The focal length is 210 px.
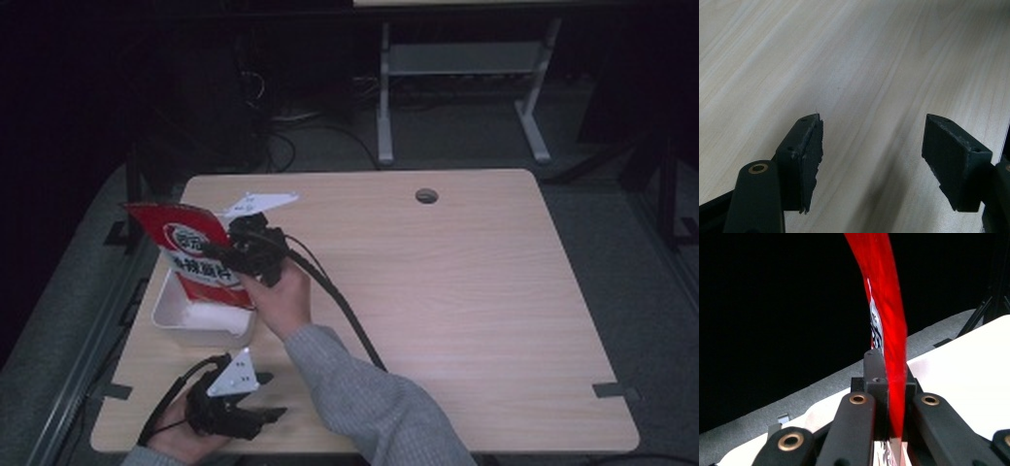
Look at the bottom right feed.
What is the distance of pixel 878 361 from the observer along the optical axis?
0.096 m

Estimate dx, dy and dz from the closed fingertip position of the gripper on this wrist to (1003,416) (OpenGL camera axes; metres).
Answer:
(0.180, -0.079, -0.152)

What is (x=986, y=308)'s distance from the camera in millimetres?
1126

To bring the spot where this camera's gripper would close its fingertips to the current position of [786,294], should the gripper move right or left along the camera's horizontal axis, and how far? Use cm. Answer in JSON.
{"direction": "left", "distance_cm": 27.7}

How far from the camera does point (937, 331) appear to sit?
1.239 m

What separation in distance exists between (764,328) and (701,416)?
1.784 feet

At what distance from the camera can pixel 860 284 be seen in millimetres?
924

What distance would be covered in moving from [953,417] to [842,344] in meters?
1.004

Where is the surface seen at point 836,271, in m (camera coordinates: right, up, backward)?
(-0.072, 0.317, -0.857)

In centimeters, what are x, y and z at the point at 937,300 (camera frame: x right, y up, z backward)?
(43.6, 25.8, -109.3)

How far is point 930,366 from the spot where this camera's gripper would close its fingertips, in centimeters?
19.1

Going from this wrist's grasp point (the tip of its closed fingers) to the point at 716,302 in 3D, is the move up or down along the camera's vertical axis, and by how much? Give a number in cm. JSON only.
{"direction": "up", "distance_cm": 17.6}

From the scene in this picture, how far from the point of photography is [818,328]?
96.4cm

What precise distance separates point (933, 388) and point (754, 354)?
82.9 cm

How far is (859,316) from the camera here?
1.002 meters

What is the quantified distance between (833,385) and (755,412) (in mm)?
451

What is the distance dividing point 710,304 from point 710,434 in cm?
75.8

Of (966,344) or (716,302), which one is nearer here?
(966,344)

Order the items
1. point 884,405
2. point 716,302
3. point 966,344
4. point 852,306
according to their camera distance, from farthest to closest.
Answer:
1. point 852,306
2. point 716,302
3. point 966,344
4. point 884,405

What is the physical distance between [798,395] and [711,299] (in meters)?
0.645

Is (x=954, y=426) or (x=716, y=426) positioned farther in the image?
(x=716, y=426)

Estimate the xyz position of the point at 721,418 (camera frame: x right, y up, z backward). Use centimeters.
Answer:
(-65.2, -34.2, -105.1)

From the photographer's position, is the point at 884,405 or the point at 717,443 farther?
the point at 717,443

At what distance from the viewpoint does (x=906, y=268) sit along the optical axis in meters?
0.939

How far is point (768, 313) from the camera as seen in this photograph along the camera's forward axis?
853mm

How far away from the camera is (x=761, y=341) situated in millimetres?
903

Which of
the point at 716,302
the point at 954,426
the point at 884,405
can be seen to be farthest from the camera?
the point at 716,302
